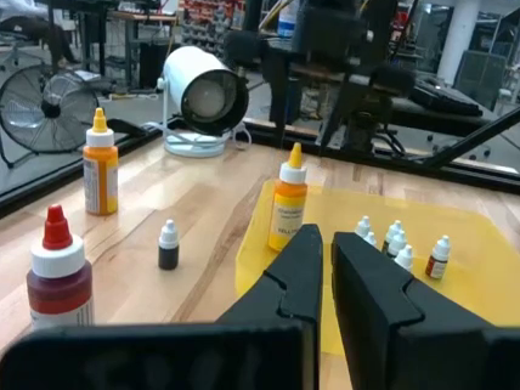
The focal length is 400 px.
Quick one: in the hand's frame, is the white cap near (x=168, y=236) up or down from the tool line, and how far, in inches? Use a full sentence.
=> For the arm to point straight at the white cap near (x=168, y=236), its up/down shift in the end effector's frame is 5.4 in down.
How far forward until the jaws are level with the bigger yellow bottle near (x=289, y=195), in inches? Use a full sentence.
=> The axial distance from the jaws to the bigger yellow bottle near (x=289, y=195) is 11.2 in.
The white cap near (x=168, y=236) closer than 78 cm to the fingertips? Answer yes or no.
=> Yes.
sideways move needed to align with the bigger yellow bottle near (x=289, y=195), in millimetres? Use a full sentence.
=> Centering the tool tip on the bigger yellow bottle near (x=289, y=195) calls for a sideways translation of 17 mm to the left.
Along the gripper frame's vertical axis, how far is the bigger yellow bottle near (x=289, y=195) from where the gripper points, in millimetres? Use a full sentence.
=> The TCP, moving up or down in gripper coordinates to center on the bigger yellow bottle near (x=289, y=195), needs to go 105 mm down.
